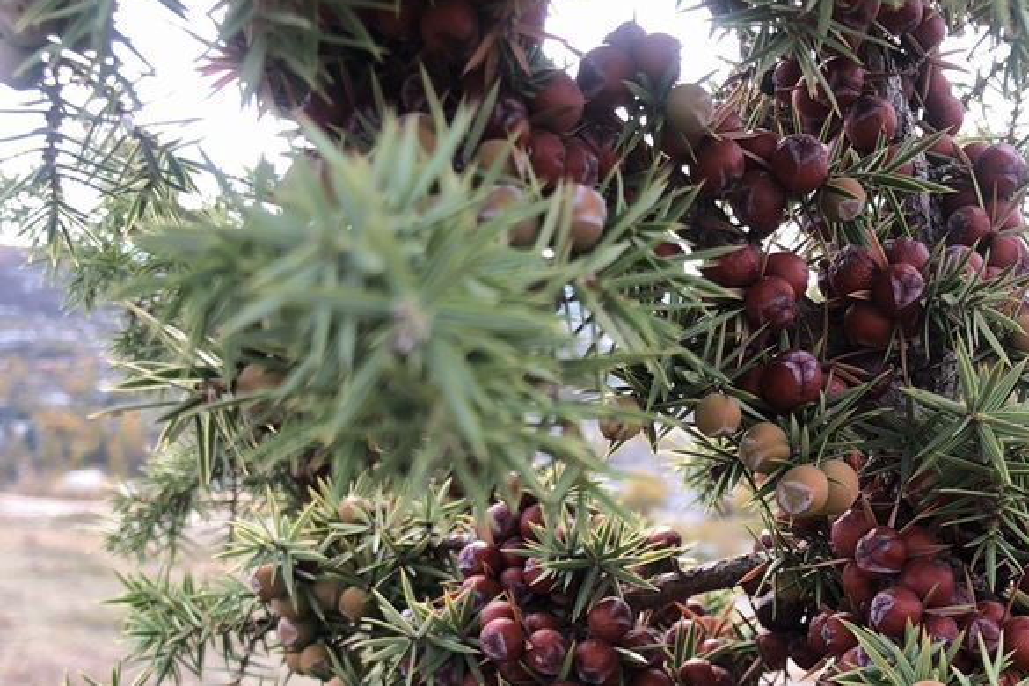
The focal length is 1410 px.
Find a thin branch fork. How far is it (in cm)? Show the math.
Location: (695, 581)
Opposite edges: (627, 600), (764, 561)
Apparent size = √((764 − 627)² + (600 − 561)²) = 142 px
Physical size ≈ 3.4 cm
Depth = focal length × physical size ÷ apparent size = 1410 × 3.4 ÷ 142 = 33.8 cm
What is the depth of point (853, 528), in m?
0.28
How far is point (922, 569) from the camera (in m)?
0.28
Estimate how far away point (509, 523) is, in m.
0.32
